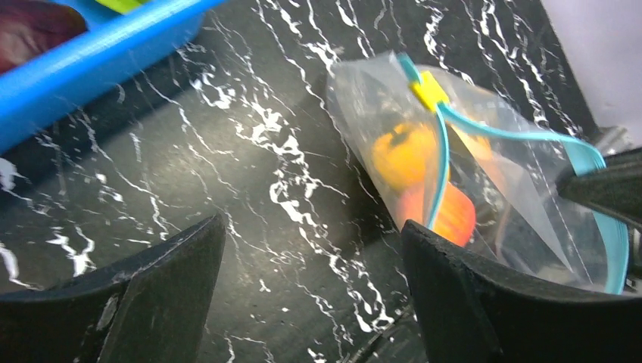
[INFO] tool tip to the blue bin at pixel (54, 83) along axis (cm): 7.6
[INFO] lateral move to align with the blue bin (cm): left: 14.4
